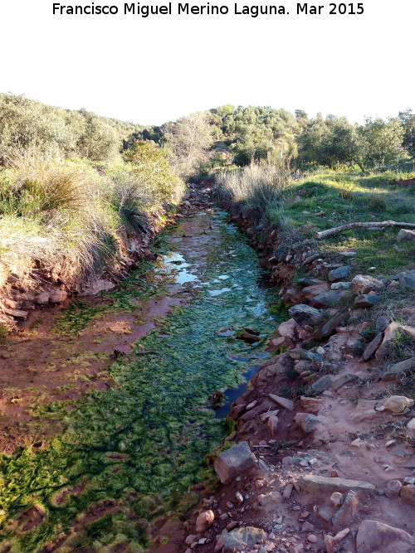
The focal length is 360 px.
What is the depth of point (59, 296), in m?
6.281
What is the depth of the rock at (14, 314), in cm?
554.7
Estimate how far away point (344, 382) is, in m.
3.271
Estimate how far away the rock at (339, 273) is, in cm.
581.2
